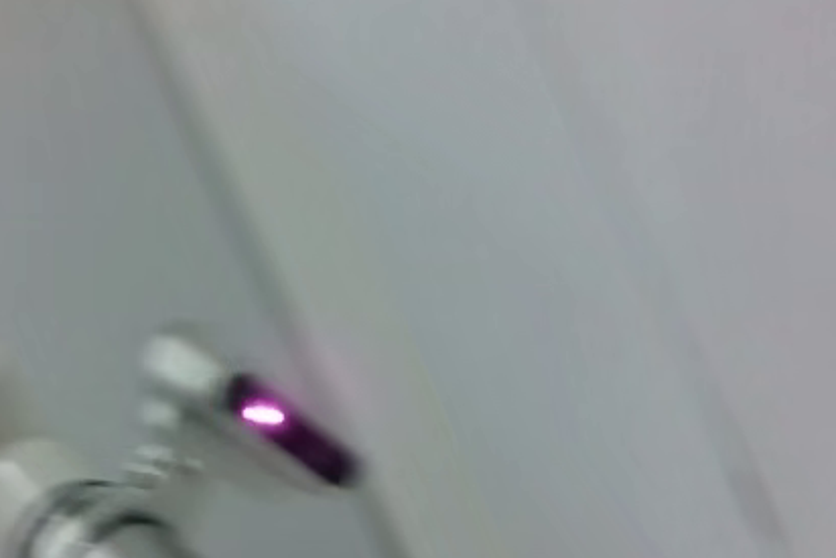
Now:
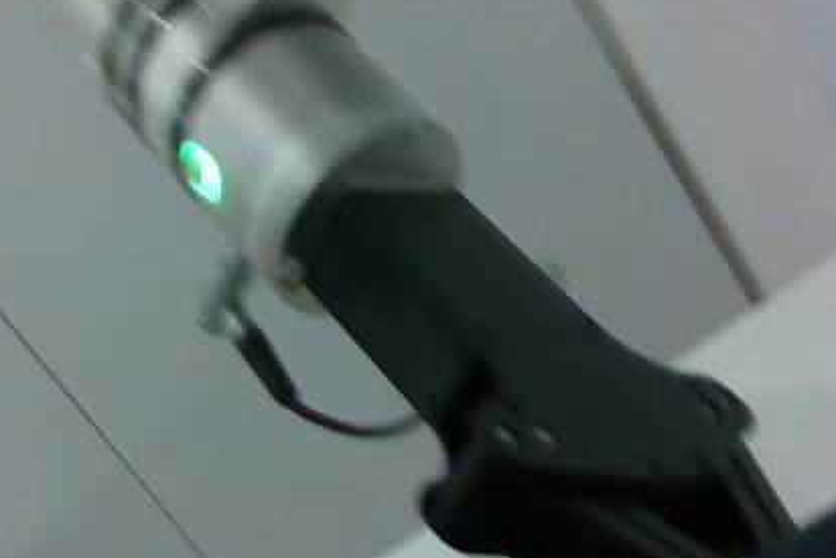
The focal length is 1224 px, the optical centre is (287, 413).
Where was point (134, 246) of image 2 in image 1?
out of view
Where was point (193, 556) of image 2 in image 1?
out of view
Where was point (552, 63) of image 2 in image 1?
[338, 530]
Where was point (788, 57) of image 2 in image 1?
out of view
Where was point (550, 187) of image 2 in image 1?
out of view
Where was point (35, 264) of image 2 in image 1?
out of view
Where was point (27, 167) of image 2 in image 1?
out of view
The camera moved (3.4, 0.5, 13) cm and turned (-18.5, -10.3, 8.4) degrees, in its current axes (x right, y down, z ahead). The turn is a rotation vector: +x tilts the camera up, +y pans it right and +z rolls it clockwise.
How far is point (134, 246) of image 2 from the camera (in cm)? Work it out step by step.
Same point in image 1: out of view, so can't triangulate
Estimated depth ~ 140.2 cm
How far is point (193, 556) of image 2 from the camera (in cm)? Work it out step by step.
Same point in image 1: out of view, so can't triangulate
Estimated depth ~ 157.3 cm
